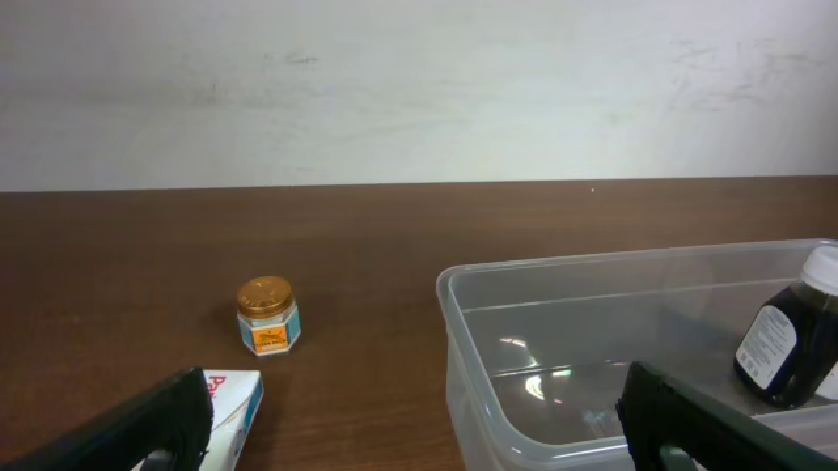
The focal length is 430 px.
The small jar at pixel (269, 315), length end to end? I'd guess 5.8 cm.
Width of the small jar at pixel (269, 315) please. Maybe 4.1 cm.
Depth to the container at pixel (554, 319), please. Maybe 29.6 cm.
